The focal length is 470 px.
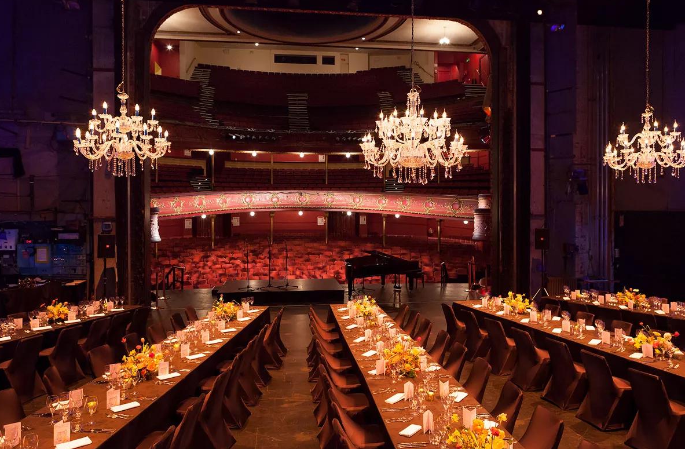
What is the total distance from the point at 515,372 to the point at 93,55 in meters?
9.74

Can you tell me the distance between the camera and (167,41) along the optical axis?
2320 centimetres

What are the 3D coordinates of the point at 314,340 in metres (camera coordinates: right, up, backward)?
(-0.40, -1.68, -6.80)

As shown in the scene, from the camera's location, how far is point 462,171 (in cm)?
2242

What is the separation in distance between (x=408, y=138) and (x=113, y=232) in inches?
253

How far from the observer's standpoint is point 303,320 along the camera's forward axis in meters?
10.2

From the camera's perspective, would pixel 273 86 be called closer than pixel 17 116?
No

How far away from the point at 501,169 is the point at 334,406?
27.1 ft

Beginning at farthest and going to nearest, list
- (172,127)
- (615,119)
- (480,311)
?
(172,127) → (615,119) → (480,311)

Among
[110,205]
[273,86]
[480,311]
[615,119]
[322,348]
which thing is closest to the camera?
[322,348]

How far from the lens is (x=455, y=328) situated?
757cm

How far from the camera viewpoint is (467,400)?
3.78m

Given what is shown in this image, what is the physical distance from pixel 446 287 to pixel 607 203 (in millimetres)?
4979

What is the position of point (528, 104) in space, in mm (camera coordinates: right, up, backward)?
(4152, 2676, -10489)

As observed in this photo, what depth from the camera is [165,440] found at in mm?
3025

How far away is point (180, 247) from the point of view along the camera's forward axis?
2028 centimetres

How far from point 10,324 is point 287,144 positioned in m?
15.2

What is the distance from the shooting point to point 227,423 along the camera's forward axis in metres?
5.08

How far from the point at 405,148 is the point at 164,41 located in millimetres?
20539

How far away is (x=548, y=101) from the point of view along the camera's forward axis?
10.6 meters

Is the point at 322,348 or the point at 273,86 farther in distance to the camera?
the point at 273,86

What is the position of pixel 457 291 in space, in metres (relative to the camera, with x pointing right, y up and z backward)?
(3.33, -1.92, -13.58)

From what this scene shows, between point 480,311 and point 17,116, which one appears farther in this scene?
point 17,116
